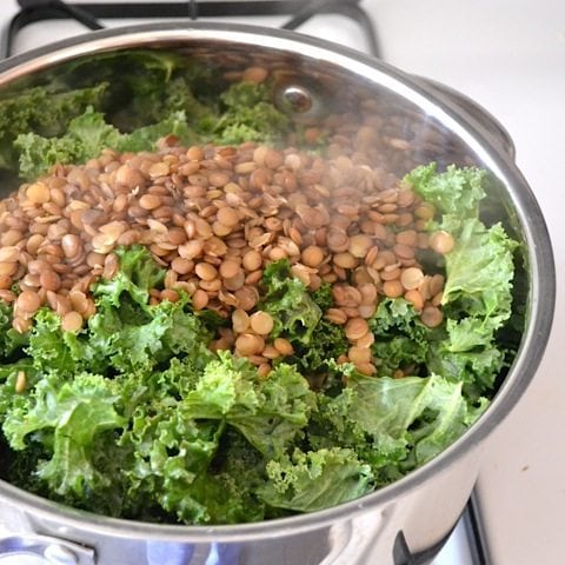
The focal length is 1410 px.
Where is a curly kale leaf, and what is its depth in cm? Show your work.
Position in the image: (316, 479)
Endpoints: (259, 487), (371, 472)
Apparent size = sqrt((371 - 259)**2 + (487 - 472)**2) = 113 px
Physical size ~ 3.6 cm
Distance from the camera = focal length * physical size / apparent size = 1410 * 3.6 / 113 = 44.9 cm
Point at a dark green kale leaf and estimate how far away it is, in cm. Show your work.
Position in the image: (470, 278)
Endpoints: (458, 170), (482, 393)
Apparent size = sqrt((482 - 458)**2 + (393 - 170)**2) = 224 px
Physical size ~ 7.9 cm
Distance from the camera = focal length * physical size / apparent size = 1410 * 7.9 / 224 = 49.7 cm
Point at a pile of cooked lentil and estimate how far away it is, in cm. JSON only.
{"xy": [197, 243], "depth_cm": 49.5}
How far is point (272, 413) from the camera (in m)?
0.455
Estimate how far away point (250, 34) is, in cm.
52.7
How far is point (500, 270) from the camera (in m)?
0.483
